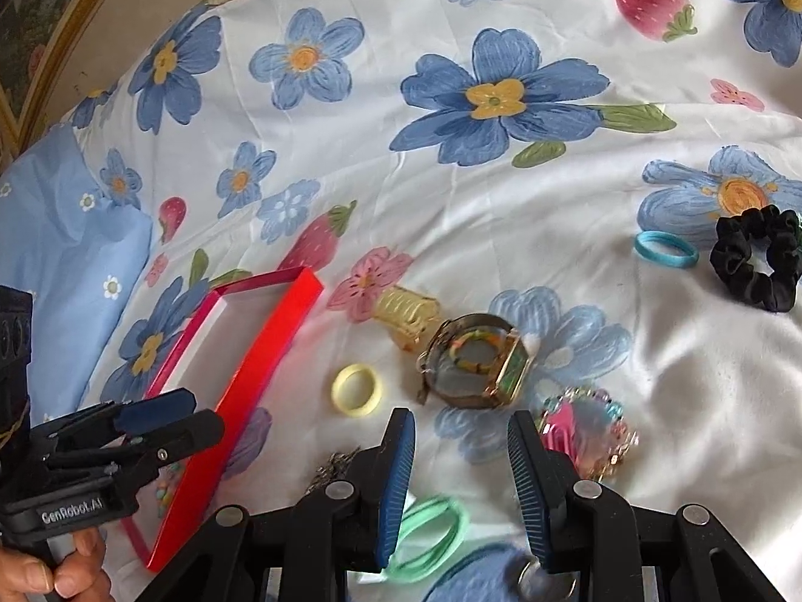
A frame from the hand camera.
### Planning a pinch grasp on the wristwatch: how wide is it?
Approx. 2.6 inches

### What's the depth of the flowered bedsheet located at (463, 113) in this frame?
Approx. 16.9 inches

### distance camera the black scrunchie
Approx. 5.9 inches

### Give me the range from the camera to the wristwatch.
Approx. 7.4 inches

